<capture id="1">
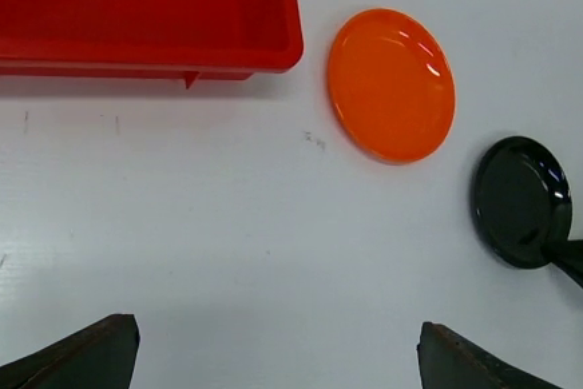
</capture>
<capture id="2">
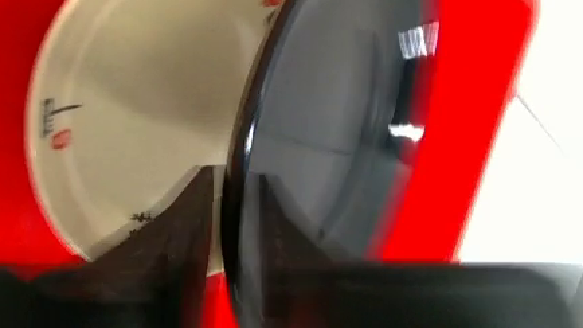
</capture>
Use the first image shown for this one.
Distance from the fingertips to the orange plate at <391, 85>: 433 millimeters.
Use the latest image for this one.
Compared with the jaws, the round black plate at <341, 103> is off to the right.
